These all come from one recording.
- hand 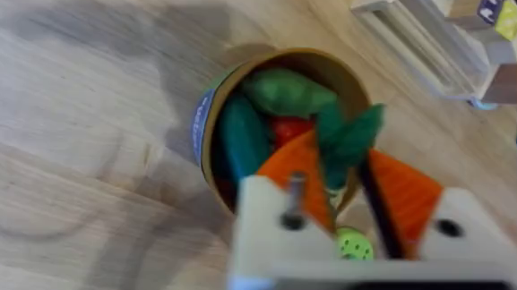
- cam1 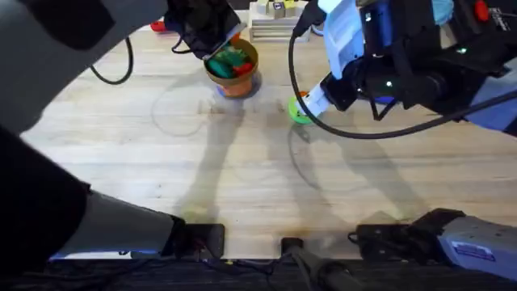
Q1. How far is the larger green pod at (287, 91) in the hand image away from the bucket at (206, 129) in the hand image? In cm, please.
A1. I get 7.0 cm.

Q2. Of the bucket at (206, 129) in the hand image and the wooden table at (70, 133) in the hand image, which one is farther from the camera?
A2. The wooden table is further.

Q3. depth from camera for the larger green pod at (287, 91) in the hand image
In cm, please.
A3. 23.9 cm or so.

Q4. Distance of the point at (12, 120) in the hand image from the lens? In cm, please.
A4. Around 24.0 cm.

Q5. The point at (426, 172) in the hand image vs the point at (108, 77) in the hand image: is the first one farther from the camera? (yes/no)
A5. yes

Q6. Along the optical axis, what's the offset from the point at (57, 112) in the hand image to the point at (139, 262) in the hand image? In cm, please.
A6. The point at (139, 262) in the hand image is 5.1 cm farther back.

